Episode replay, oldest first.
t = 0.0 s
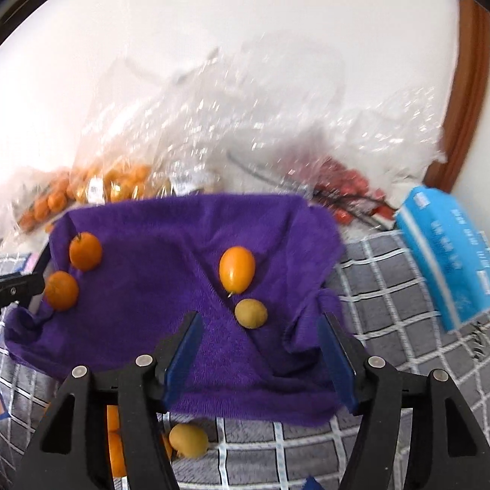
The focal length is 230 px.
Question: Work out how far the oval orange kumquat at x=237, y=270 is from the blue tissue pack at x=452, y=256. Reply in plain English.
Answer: Around 202 millimetres, point to point.

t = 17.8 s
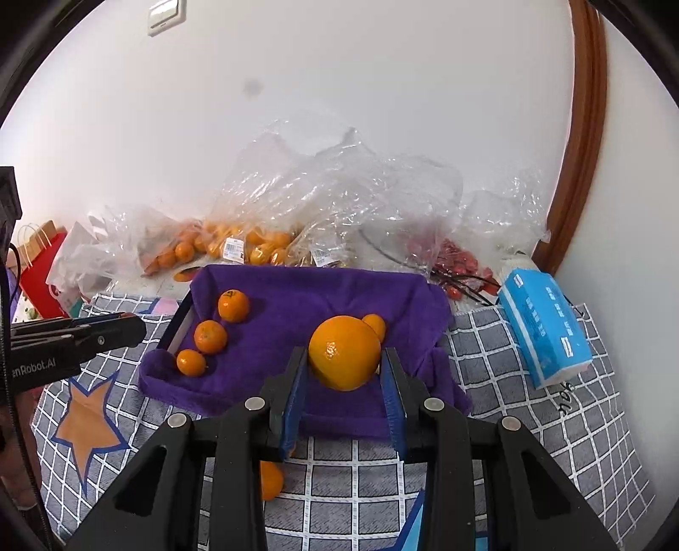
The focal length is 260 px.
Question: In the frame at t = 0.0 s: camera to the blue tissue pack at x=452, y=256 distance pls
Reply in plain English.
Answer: Close to 164 millimetres.

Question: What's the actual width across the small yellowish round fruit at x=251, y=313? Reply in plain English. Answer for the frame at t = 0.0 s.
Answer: Something like 26 millimetres.

